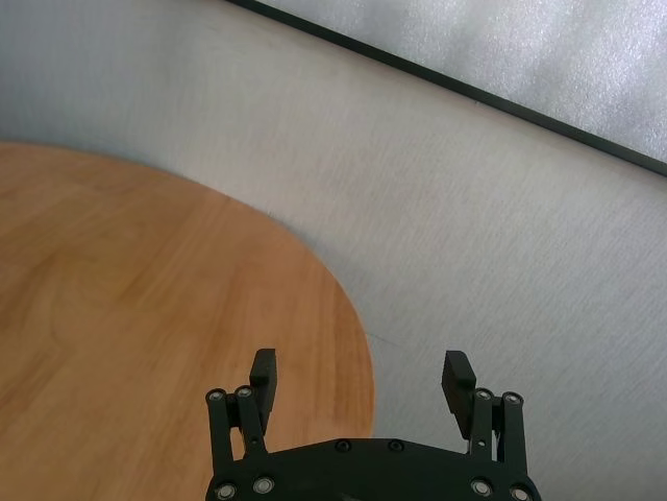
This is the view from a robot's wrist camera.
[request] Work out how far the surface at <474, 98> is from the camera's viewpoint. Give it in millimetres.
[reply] 444 mm
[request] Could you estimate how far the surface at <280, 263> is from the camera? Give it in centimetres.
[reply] 48.7 cm
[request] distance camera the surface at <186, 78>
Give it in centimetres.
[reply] 54.4 cm
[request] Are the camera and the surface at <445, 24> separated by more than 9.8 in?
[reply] Yes
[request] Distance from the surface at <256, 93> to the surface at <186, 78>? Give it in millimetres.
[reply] 103 mm
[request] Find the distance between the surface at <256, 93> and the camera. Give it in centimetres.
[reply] 52.7 cm
